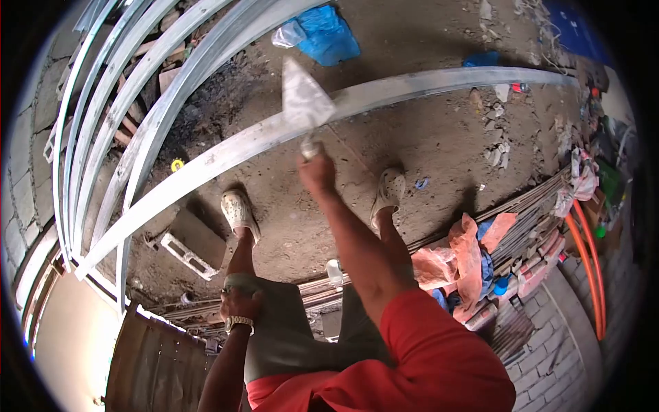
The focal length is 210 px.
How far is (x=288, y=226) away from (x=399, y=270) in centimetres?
50.3

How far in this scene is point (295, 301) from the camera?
0.610 metres

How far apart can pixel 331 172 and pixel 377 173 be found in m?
0.412

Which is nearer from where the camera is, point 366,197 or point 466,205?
point 366,197

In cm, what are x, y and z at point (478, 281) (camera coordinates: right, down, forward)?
(113.6, 48.7, 122.6)

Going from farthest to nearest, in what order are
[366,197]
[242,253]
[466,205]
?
[466,205] > [366,197] > [242,253]

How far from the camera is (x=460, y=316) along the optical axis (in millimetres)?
1662

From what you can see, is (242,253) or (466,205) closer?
(242,253)

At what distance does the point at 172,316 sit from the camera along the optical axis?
1.316m

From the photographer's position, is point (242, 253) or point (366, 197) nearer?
point (242, 253)

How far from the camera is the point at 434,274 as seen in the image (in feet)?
3.164

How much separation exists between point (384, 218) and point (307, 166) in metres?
0.467

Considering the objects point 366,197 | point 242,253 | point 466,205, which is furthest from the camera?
point 466,205

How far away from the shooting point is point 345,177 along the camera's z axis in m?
0.816

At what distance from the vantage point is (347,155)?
76.4 cm

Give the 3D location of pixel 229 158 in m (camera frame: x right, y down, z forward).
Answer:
(-0.252, -0.153, 0.498)

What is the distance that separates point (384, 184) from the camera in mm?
790

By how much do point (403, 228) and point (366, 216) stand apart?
8.73 inches

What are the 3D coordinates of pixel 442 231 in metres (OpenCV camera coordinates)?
(0.653, 0.086, 1.057)

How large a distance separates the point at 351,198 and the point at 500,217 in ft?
3.323

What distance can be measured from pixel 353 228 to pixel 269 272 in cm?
82.0

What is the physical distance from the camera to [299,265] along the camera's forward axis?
105.4 cm

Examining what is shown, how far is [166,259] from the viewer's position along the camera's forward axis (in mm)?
961
